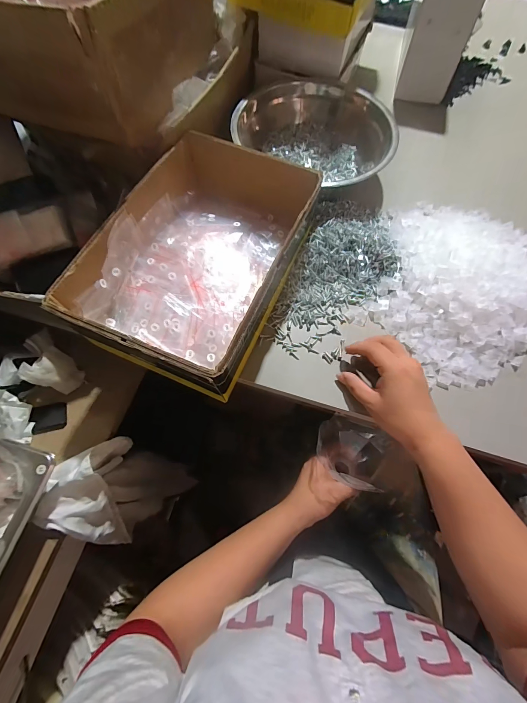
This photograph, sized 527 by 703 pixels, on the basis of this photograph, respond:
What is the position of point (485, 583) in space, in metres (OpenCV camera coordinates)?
(0.210, 0.219, 0.281)

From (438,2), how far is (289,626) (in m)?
0.88

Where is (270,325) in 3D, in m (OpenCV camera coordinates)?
(0.009, -0.035, 0.404)

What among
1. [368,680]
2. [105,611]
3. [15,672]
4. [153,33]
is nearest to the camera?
[368,680]

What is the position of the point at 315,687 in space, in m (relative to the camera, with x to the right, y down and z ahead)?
(0.038, 0.245, 0.216)

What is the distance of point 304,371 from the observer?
1.264 ft

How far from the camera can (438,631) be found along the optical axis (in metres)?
0.28

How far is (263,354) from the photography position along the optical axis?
392 millimetres

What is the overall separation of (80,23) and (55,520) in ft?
1.71

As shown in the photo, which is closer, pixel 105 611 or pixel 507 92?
pixel 105 611

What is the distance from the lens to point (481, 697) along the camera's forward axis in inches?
8.39

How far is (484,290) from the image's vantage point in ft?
1.25

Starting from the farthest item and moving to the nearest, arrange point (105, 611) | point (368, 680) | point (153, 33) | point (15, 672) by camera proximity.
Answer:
point (105, 611) → point (15, 672) → point (153, 33) → point (368, 680)

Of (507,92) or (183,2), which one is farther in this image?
(507,92)

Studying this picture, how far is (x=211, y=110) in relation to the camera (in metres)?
0.45

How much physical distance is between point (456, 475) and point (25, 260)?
0.54 meters

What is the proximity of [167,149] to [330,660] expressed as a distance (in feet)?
1.85

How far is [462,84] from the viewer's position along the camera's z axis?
62.0 centimetres

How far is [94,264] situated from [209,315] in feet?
0.47

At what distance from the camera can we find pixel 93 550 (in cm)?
57.5

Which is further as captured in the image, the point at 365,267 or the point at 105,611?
the point at 105,611

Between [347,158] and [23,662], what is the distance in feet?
2.94

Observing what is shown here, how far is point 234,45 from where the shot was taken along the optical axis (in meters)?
0.46
